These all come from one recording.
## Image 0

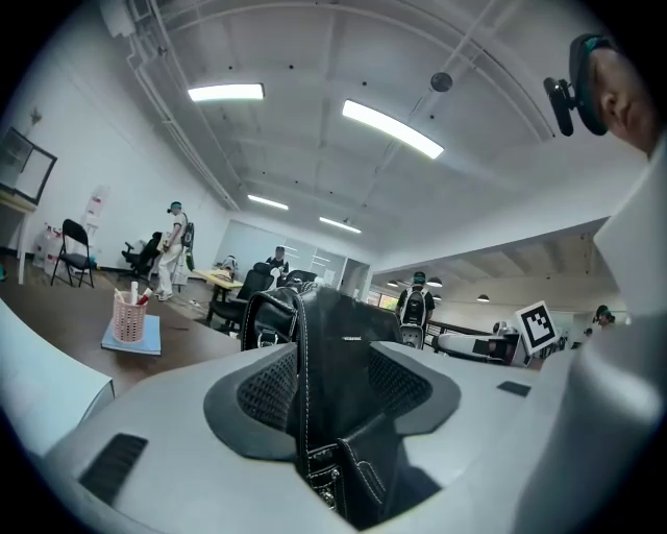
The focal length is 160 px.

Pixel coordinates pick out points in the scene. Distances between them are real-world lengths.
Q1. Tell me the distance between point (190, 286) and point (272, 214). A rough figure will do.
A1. 3.4 meters

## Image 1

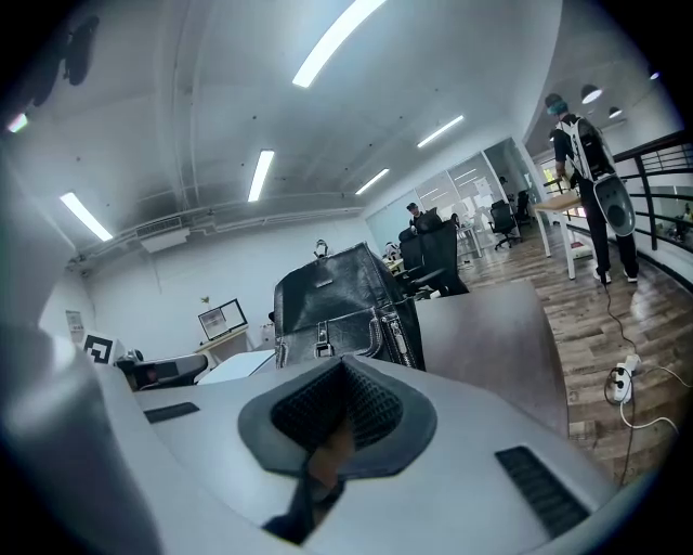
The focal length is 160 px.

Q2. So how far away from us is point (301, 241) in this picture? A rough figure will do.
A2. 4.4 meters

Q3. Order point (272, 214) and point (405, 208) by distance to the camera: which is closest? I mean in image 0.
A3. point (405, 208)

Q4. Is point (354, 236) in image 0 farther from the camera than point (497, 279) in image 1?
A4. yes

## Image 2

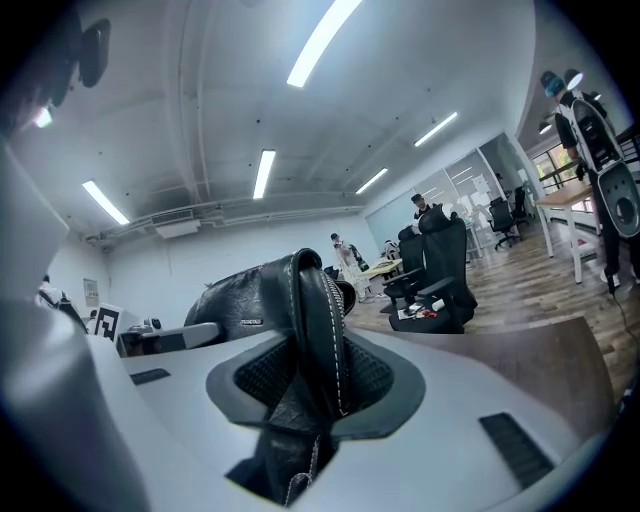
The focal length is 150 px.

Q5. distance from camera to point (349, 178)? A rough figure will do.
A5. 4.8 meters

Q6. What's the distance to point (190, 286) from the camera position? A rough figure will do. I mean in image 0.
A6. 3.1 meters

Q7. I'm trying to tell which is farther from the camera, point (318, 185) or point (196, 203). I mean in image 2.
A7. point (318, 185)

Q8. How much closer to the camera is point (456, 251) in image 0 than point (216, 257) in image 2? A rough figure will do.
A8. 0.9 meters

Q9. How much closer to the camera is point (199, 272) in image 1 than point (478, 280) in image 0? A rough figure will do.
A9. 2.9 meters

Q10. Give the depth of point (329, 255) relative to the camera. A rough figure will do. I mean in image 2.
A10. 4.6 meters

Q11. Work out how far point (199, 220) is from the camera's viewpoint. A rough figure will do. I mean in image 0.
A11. 3.4 meters

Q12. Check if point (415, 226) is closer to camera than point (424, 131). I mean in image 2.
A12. yes

